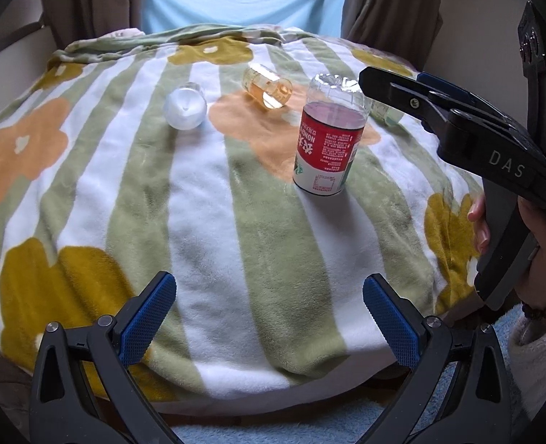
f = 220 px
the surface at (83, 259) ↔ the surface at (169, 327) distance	0.11 m
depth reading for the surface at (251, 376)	0.16 m
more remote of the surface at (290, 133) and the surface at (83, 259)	the surface at (290, 133)
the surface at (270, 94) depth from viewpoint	0.34 m
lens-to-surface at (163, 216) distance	0.20 m
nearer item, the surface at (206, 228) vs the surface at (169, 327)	the surface at (169, 327)
